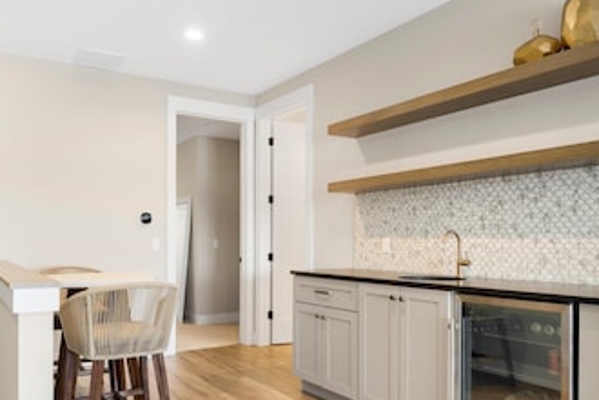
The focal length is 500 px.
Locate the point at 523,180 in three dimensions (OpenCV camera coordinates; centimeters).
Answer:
(126, -9, 293)

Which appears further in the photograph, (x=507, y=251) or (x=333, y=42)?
(x=333, y=42)

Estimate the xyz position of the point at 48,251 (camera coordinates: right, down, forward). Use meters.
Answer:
(-2.23, 0.47, 4.21)

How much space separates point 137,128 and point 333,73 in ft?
6.33

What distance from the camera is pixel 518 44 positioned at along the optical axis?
3012 mm

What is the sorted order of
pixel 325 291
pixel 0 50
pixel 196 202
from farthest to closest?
pixel 196 202, pixel 0 50, pixel 325 291

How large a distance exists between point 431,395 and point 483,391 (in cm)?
27

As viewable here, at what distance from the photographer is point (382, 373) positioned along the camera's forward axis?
2867 mm

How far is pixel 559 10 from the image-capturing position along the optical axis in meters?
2.84

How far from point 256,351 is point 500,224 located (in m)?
2.82

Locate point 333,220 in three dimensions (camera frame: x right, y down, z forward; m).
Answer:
(0.27, 0.20, 4.32)

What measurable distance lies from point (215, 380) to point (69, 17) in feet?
9.58

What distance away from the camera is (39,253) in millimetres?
4177

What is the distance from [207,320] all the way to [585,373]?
541cm

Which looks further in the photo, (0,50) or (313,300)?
(0,50)

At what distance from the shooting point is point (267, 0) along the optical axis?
342cm

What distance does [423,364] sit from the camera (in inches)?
104

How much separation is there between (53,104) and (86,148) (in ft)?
1.50

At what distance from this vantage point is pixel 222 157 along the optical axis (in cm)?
711

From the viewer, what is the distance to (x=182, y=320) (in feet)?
22.5

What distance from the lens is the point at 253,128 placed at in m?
5.47

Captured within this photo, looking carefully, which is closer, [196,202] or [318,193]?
[318,193]

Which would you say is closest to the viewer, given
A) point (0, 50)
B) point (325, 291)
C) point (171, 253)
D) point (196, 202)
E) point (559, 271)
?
point (559, 271)
